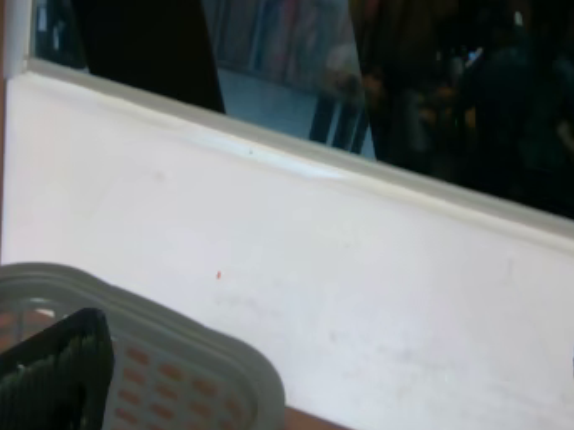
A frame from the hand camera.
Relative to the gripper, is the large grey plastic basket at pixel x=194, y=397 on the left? yes
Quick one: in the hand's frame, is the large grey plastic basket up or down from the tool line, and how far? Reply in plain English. Should be 0.334 metres down.
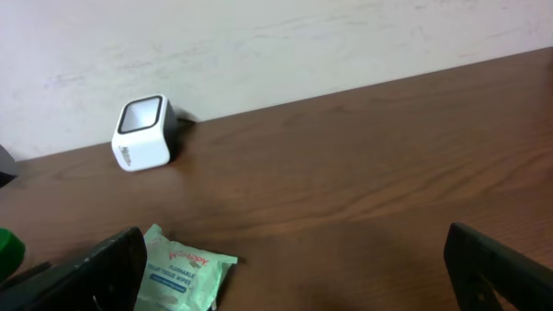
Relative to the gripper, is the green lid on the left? yes
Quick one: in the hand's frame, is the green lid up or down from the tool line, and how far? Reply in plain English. Should be 0.139 metres down.
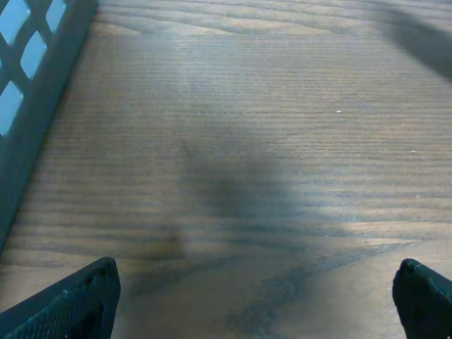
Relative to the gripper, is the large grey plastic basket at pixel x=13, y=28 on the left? yes
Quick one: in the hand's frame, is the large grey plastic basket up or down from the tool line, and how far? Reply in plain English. Should be 0.065 metres up.
